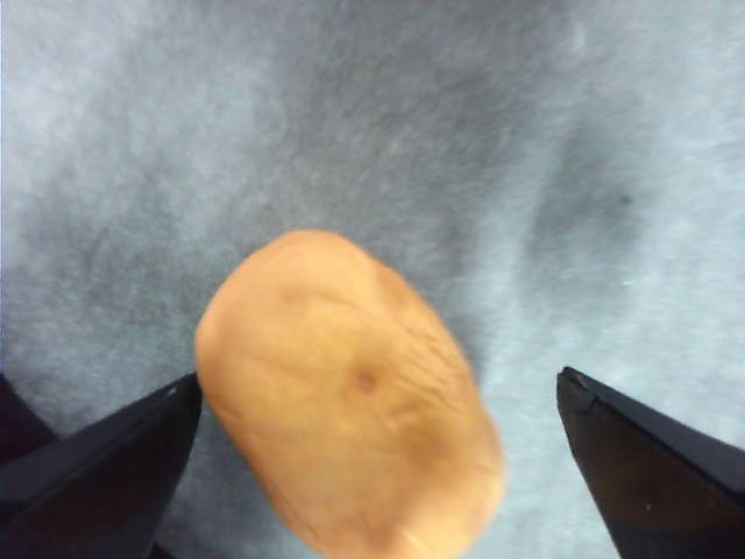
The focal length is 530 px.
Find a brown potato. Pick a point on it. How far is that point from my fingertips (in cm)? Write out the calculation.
Where the fingertips would meet: at (381, 387), depth ≈ 13.3 cm
Brown potato: at (338, 383), depth ≈ 11.1 cm
Ahead = object depth − fingertip depth = 11.1 − 13.3 = -2.2 cm
Right of the fingertips ≈ -0.9 cm
Down from the fingertips ≈ -0.5 cm
Straight-line distance = √(ahead² + right² + down²) = √((-2.2)² + (-0.9)² + (-0.5)²) = 2.4 cm
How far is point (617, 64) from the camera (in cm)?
19.1
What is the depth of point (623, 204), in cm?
19.5
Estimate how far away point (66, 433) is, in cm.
14.7
